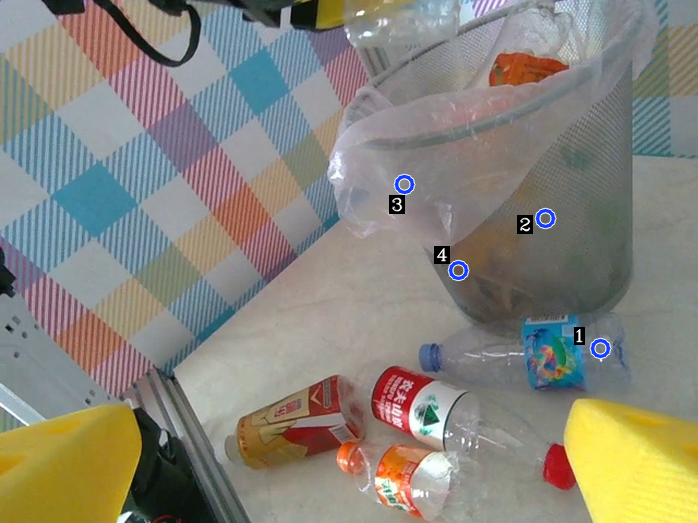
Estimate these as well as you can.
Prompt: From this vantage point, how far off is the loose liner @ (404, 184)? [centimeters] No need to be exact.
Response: about 34 cm

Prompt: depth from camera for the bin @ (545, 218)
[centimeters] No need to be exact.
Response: about 36 cm

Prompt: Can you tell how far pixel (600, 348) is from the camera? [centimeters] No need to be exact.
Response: about 37 cm

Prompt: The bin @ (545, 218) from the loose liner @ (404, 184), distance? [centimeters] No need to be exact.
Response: about 13 cm

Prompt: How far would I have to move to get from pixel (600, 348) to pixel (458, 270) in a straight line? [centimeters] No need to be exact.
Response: about 15 cm

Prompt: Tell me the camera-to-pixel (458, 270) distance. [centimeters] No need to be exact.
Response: about 45 cm

